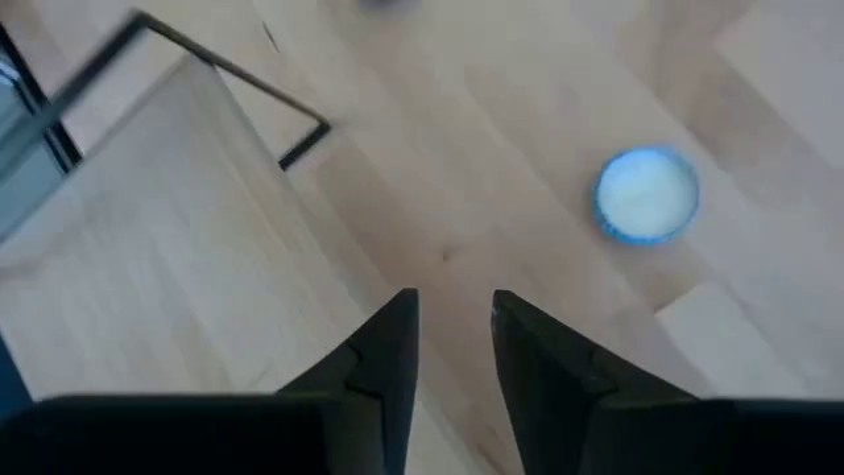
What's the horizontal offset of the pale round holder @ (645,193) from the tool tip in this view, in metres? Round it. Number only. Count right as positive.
0.13
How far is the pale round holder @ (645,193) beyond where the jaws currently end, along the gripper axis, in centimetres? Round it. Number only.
16
